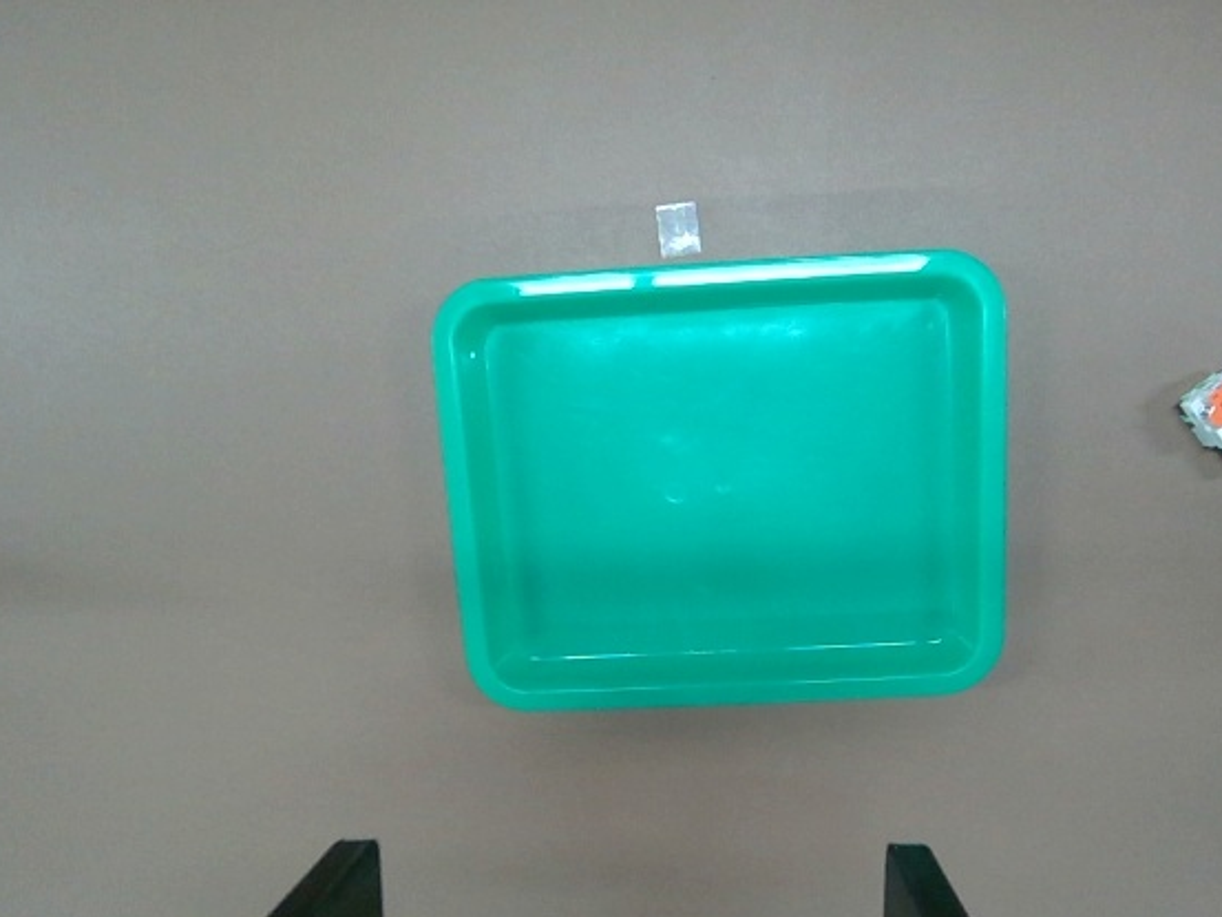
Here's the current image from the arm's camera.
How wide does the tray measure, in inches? 12.9 in
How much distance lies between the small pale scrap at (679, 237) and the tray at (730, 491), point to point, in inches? 6.1 in
